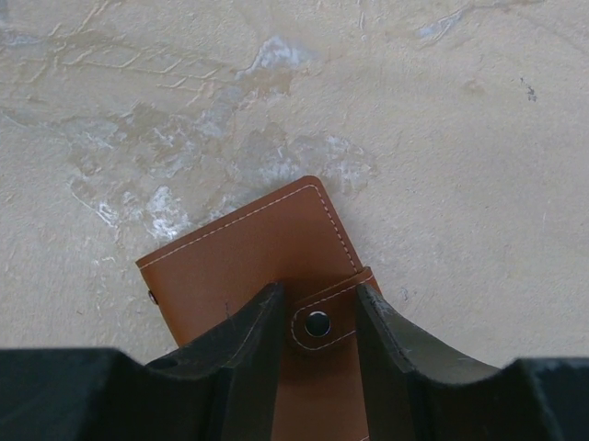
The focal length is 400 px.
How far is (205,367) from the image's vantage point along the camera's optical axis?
69 millimetres

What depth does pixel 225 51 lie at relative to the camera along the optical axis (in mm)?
169

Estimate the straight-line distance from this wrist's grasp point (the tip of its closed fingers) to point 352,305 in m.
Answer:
0.013

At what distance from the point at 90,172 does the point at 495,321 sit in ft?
0.612

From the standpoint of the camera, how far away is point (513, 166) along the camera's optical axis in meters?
0.174

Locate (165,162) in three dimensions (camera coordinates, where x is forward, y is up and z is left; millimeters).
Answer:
(169, 24, 53)

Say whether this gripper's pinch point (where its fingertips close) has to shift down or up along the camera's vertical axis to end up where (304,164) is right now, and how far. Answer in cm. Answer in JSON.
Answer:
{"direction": "up", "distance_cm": 5.2}

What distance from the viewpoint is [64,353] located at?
0.115ft

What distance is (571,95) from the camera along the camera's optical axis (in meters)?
0.174

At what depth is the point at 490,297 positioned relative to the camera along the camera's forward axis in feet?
0.573

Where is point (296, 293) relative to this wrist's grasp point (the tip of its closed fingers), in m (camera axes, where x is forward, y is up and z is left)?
(0.003, 0.001, 0.009)

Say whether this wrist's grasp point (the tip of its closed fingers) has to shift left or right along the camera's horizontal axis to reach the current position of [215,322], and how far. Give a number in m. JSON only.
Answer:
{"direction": "left", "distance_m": 0.039}

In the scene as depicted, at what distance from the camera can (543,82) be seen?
17.4 centimetres

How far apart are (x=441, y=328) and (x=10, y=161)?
0.193m

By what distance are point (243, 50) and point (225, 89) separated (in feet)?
0.058

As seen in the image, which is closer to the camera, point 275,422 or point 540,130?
point 275,422

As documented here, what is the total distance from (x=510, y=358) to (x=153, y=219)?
0.170 metres

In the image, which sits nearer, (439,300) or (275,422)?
(275,422)

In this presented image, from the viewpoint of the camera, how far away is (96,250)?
0.169 meters

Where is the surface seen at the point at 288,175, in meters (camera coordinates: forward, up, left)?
(0.171, 0.019, 0.002)

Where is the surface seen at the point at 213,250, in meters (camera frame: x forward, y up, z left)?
(0.152, -0.011, 0.030)

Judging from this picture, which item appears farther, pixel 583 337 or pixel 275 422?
pixel 583 337

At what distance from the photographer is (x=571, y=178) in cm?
17.5

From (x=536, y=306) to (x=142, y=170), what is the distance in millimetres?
184
